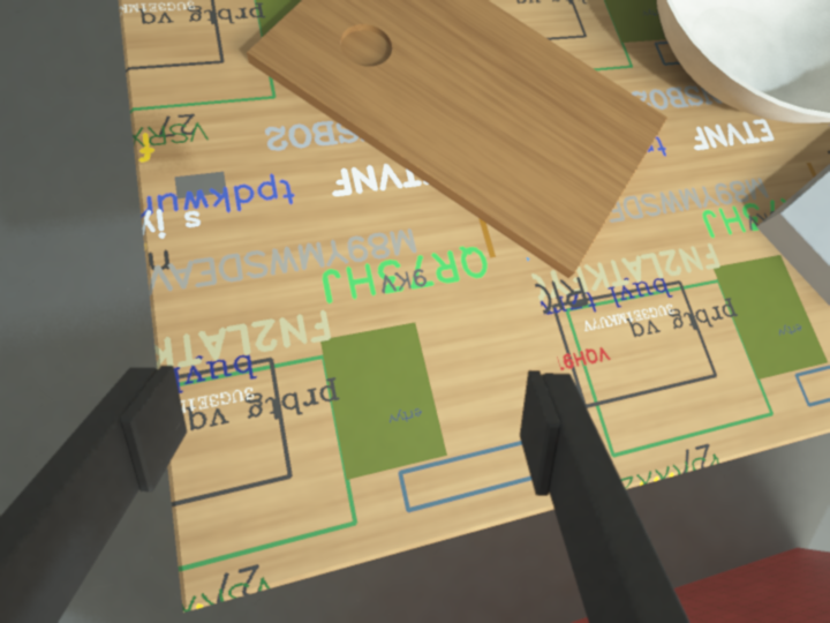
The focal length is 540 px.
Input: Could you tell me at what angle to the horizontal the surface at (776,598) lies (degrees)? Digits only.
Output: 90
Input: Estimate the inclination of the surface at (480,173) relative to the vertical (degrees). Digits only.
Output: 90
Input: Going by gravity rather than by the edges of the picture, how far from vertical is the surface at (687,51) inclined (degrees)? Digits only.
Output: 30
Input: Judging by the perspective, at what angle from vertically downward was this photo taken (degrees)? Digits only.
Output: 20
